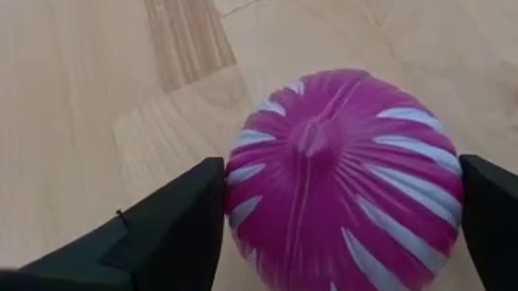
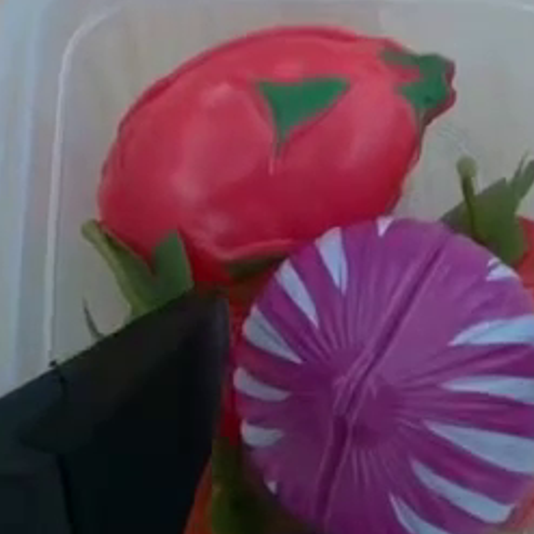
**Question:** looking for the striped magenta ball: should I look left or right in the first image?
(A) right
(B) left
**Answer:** A

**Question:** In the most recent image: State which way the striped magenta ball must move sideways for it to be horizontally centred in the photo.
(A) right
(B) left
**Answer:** B

